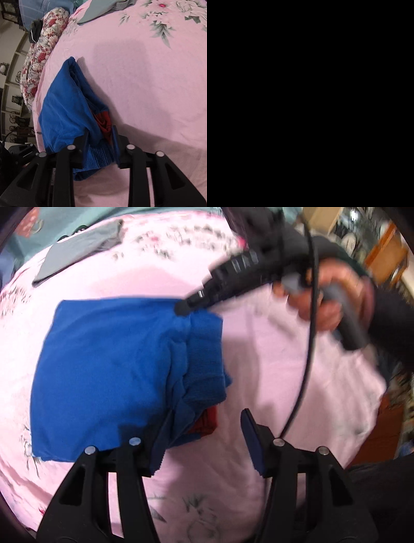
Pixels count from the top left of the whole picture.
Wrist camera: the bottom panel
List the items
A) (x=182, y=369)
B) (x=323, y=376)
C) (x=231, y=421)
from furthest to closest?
1. (x=323, y=376)
2. (x=231, y=421)
3. (x=182, y=369)

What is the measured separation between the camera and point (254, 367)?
0.624 feet

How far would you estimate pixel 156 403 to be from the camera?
132mm

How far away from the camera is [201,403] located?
0.414 feet

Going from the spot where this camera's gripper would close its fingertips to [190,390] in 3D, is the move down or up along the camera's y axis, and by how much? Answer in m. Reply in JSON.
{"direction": "up", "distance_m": 0.019}

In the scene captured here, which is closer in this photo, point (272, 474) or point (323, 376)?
point (272, 474)

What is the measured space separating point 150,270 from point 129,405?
0.237 metres

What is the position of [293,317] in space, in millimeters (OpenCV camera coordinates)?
(159, -100, 252)

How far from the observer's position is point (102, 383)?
0.434 ft

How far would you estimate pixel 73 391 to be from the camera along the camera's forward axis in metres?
0.122

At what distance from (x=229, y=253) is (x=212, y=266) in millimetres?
92

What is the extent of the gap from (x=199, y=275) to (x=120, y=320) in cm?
16.7

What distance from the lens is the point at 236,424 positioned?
0.158 meters

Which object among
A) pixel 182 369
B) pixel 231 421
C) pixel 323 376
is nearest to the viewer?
pixel 182 369

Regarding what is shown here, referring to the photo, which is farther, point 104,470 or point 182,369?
point 182,369

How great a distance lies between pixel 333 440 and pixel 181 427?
226mm

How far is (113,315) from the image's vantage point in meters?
0.152

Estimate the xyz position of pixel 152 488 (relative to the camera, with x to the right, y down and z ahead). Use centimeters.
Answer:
(-5.3, 11.5, 11.7)

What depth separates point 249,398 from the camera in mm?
173

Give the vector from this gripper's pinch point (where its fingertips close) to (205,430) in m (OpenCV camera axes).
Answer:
(-0.001, 0.022, 0.013)

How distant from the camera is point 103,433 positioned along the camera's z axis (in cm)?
11.7

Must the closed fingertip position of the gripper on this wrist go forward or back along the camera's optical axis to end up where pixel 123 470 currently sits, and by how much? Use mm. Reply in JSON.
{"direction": "back", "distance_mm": 79}

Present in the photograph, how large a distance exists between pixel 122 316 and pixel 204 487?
0.202m

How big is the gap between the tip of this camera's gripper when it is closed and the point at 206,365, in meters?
0.040

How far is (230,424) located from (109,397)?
0.124 metres

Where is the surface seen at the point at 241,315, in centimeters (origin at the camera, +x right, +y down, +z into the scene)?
(5.0, -8.1, 22.1)

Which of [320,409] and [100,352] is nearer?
[100,352]
